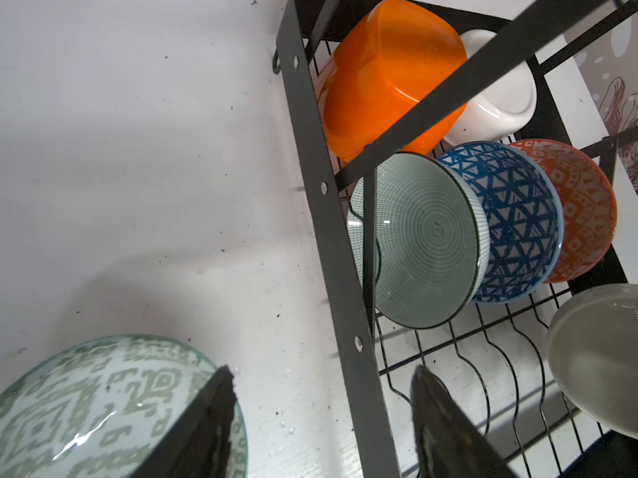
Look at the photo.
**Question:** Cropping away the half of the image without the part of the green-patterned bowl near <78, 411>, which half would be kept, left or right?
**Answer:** Left

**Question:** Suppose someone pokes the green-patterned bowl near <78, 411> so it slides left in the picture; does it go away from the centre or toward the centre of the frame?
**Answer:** Away from the centre

